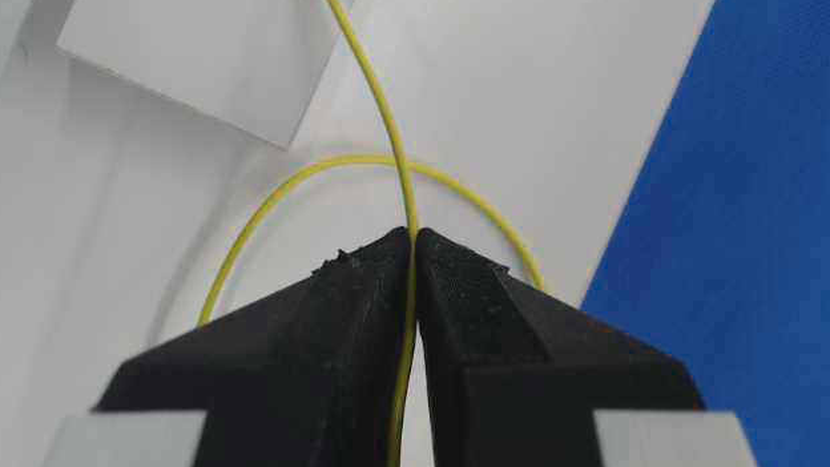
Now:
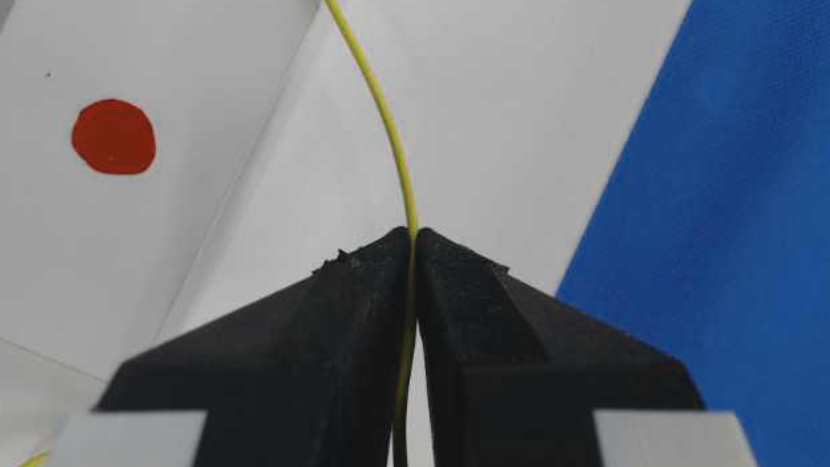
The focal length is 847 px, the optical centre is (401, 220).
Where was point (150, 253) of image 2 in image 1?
[304, 15]
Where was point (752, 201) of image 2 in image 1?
out of view
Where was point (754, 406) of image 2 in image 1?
out of view
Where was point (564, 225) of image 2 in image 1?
[682, 13]
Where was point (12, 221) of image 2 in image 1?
out of view
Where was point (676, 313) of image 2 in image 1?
[789, 109]
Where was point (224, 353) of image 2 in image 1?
on the gripper
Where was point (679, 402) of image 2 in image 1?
on the gripper
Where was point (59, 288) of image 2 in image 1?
[220, 48]
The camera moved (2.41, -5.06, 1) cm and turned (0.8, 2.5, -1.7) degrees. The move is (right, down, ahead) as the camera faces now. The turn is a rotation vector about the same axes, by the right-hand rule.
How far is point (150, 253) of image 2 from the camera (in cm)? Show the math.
Same point in image 1: (304, 15)
Lens distortion: small
Corrected for the turn = (304, 15) rotated by (-0.8, -2.5, 1.7) degrees = (273, 23)
Parallax in y = 23 - 253 = -230 px
Pixels from centre = 23 - 220 = -197 px
Depth = (focal length * move down - pixels from centre * move ahead) / parallax = (847 * (-5.06) - (-197) * 1) / (-230) = (-4285.82 - (-197)) / (-230) = -4088.82 / (-230) = 17.8 cm
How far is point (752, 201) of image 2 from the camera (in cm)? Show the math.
Same point in image 1: out of view, so can't triangulate
Depth by eye ~ 23.7 cm
